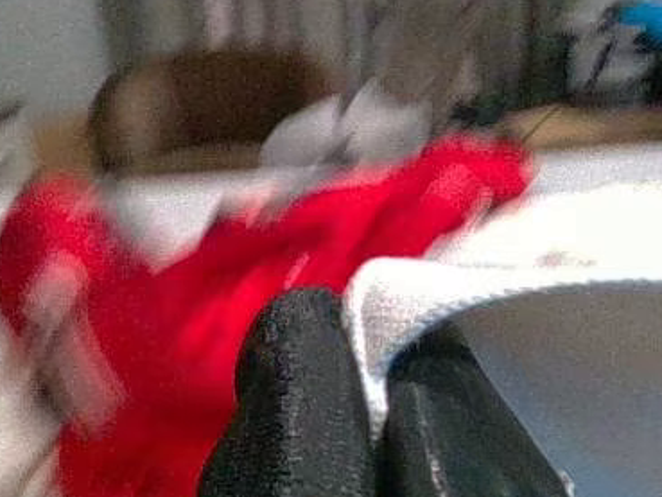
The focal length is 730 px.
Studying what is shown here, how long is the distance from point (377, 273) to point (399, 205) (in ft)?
1.082

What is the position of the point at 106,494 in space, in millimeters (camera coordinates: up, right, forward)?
(-102, -93, 296)

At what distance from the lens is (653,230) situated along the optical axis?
0.413 m

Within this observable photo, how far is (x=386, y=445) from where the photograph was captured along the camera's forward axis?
0.218 feet

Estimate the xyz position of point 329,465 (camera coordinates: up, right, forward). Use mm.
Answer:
(-18, 0, 60)

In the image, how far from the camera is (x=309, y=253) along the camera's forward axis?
15.79 inches

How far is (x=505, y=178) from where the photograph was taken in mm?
535

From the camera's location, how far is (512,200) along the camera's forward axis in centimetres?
52.7

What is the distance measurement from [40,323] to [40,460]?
0.066 metres

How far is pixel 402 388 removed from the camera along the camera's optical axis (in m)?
0.071

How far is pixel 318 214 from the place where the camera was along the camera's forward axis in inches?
16.56

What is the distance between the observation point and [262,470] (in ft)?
0.197

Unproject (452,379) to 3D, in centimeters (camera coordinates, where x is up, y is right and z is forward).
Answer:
(-1.3, 1.2, 7.3)

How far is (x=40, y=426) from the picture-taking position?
0.312 metres
